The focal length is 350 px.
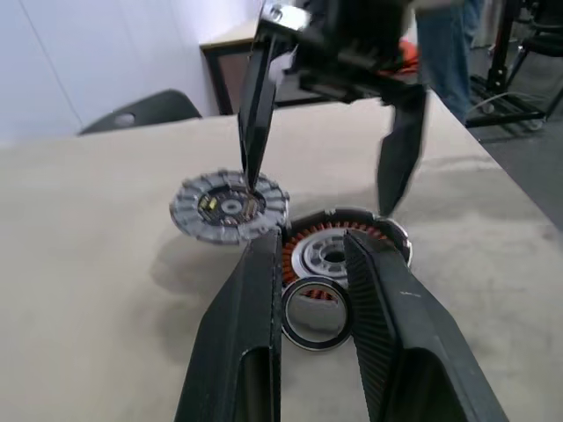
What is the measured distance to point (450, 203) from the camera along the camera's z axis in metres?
0.276

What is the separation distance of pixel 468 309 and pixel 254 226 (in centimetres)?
13.9

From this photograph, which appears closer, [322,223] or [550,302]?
[550,302]

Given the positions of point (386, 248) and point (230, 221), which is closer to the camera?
point (386, 248)

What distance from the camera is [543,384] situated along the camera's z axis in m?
0.153

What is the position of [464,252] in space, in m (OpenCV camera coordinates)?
(0.122, 0.025, 0.228)

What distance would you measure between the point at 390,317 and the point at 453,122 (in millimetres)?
412

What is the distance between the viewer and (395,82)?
19.0cm

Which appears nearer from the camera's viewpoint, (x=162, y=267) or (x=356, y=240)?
(x=356, y=240)

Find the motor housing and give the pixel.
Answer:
(339, 251)

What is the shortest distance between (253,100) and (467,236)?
0.179 meters

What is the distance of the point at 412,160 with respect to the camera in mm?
174

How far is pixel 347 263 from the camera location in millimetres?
98

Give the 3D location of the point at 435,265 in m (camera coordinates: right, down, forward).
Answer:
(0.100, 0.033, 0.223)

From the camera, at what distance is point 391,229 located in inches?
9.11

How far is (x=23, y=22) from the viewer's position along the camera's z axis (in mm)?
716

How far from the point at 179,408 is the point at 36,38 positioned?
0.958m

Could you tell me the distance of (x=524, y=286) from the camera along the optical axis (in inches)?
7.78
